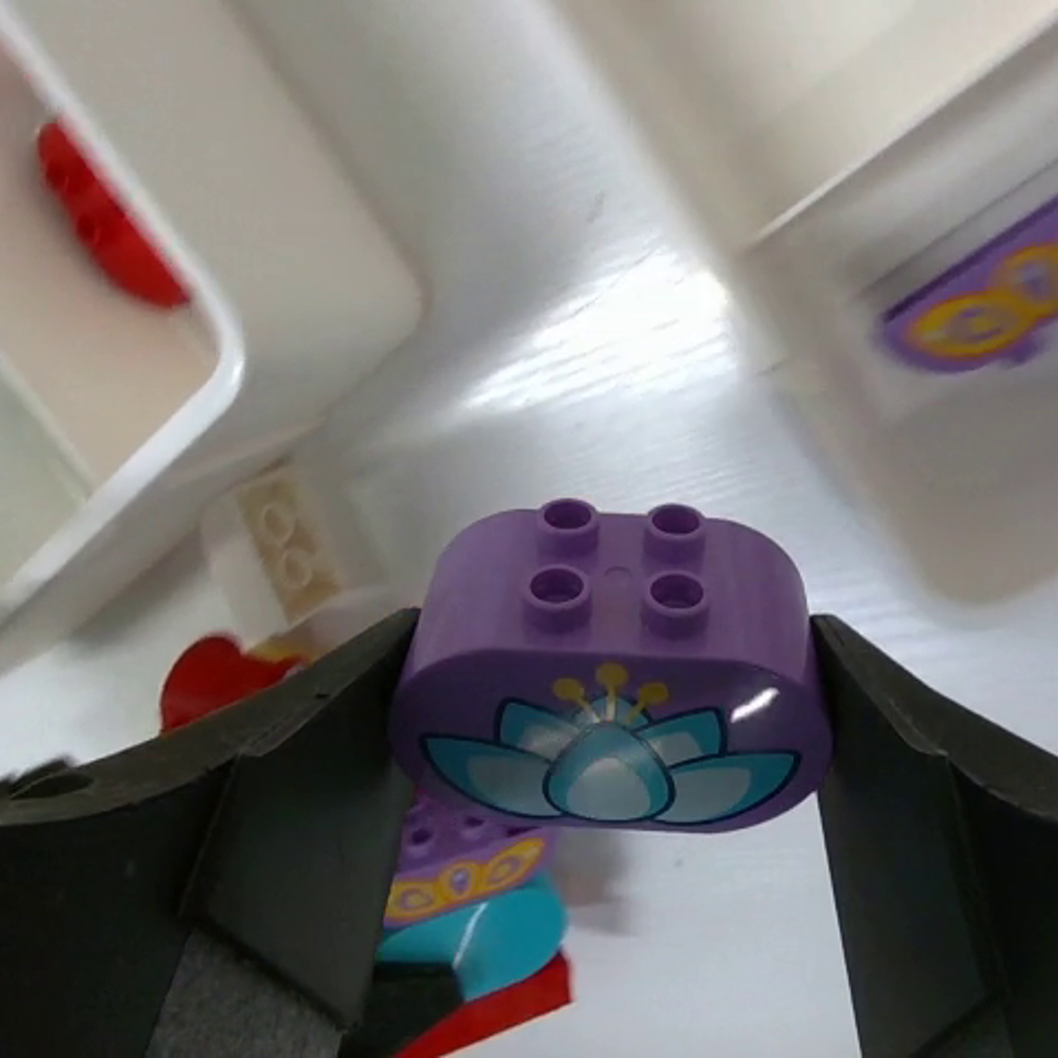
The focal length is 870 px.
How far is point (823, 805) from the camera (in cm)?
12.9
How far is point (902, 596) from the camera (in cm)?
23.7
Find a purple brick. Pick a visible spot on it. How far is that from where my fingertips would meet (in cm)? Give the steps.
Where the fingertips would meet: at (615, 634), depth ~ 14.9 cm
Purple brick: at (613, 666), depth ~ 11.1 cm
Ahead = object depth - fingertip depth = 11.1 - 14.9 = -3.8 cm
Right of the fingertips ~ 0.1 cm
Down from the fingertips ~ -0.1 cm
Straight-line distance = sqrt(ahead**2 + right**2 + down**2) = sqrt((-3.8)**2 + 0.1**2 + (-0.1)**2) = 3.8 cm
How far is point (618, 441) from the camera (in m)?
0.247
